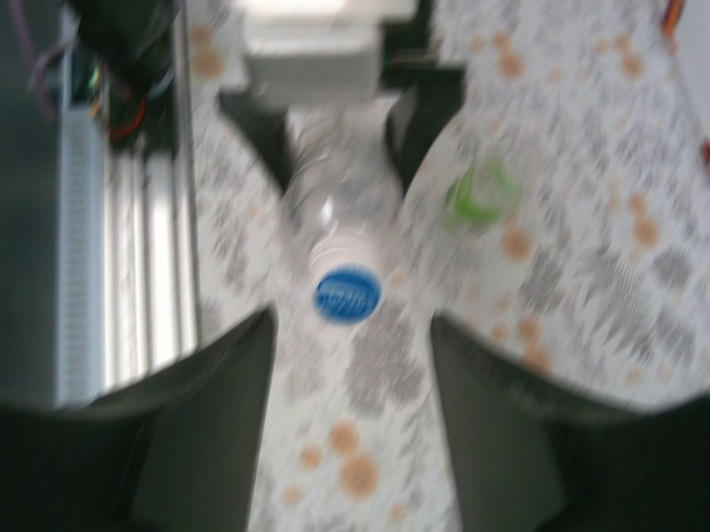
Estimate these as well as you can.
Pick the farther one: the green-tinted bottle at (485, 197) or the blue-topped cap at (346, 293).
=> the green-tinted bottle
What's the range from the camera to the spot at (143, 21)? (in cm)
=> 39.1cm
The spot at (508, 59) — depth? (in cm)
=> 61.0cm
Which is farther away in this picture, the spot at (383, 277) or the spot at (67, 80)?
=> the spot at (67, 80)
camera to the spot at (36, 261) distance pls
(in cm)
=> 43.8cm
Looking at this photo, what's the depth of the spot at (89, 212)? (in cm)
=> 45.9cm
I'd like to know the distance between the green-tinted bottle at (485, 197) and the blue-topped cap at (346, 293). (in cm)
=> 30.3cm
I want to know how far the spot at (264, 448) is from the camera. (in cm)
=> 43.6cm
